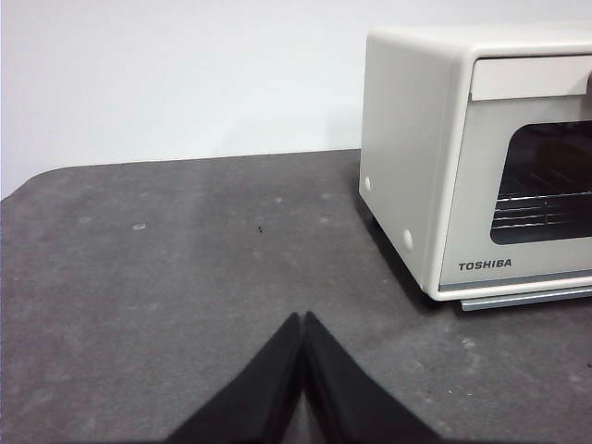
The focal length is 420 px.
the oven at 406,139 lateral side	Right.
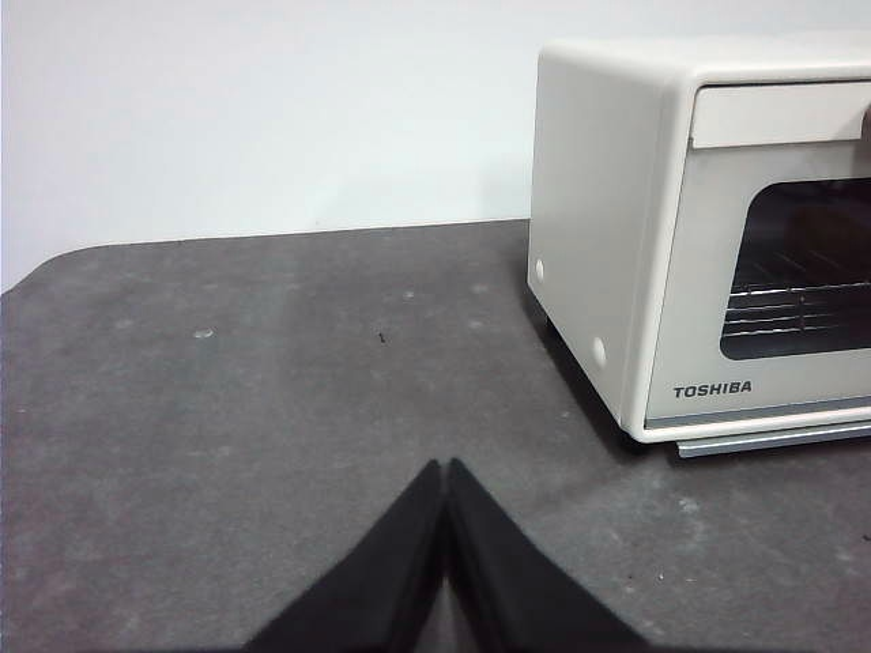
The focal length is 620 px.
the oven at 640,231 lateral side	Right.
